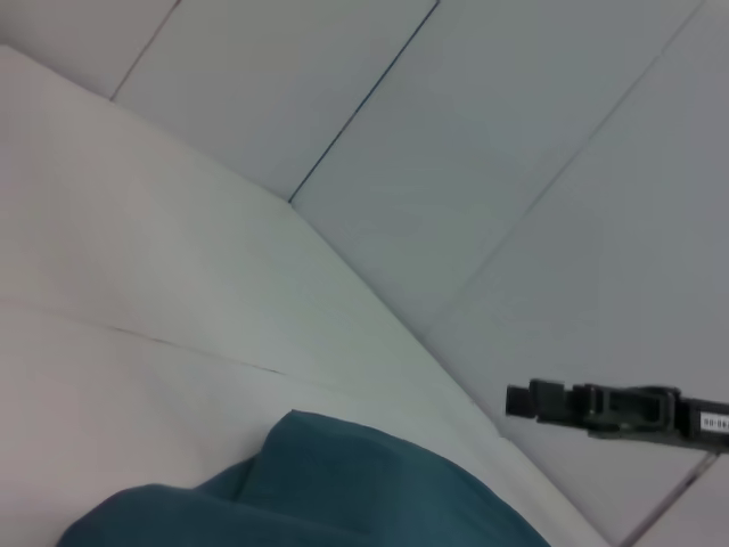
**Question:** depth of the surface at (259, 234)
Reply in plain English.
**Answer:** The surface at (259, 234) is at a depth of 92.5 centimetres.

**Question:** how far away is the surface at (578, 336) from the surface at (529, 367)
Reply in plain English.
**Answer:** The straight-line distance between the surface at (529, 367) and the surface at (578, 336) is 7.9 centimetres.

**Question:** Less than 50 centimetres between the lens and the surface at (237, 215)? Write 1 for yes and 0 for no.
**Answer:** 0

